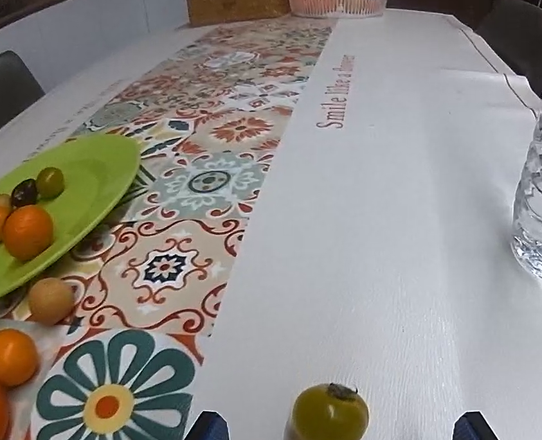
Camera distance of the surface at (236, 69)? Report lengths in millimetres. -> 547 millimetres.
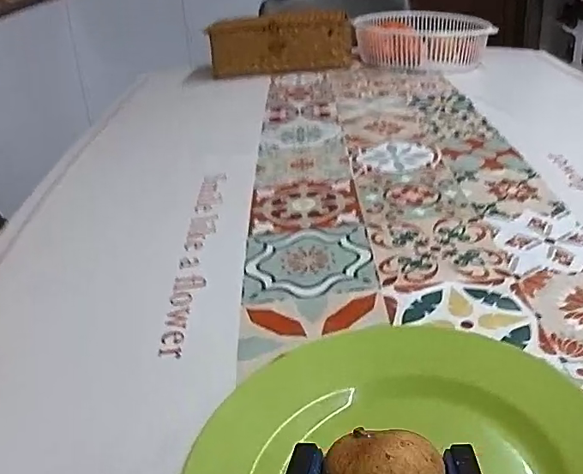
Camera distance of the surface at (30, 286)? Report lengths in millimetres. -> 433 millimetres.
